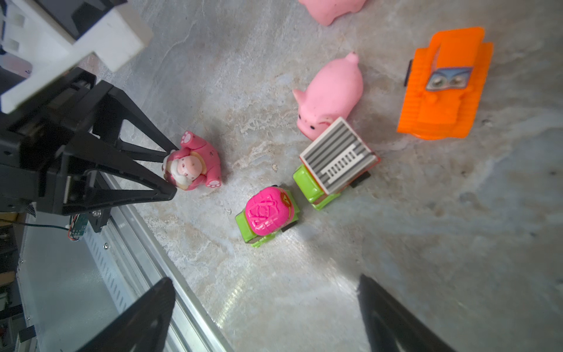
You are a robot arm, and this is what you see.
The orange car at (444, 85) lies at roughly 86 mm from the camera.
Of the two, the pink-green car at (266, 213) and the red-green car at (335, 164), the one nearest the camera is the red-green car.
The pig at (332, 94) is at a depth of 113 mm.
